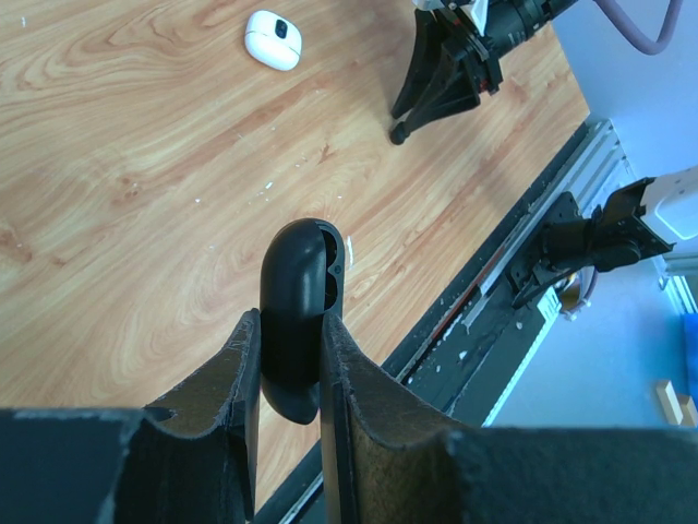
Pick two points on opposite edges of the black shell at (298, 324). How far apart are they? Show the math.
Physical size ≈ 6.5 cm
Edges: (293, 421), (305, 218)
Apparent size = √((305 - 293)² + (421 - 218)²) = 203 px
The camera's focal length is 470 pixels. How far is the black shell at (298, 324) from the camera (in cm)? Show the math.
Depth = focal length · physical size / apparent size = 470 · 6.5 / 203 = 15.0 cm
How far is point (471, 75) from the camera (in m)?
0.425
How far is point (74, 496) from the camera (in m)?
0.031
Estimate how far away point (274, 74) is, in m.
0.442
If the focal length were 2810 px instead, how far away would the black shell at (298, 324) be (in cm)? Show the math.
Depth = focal length · physical size / apparent size = 2810 · 6.5 / 203 = 90.0 cm
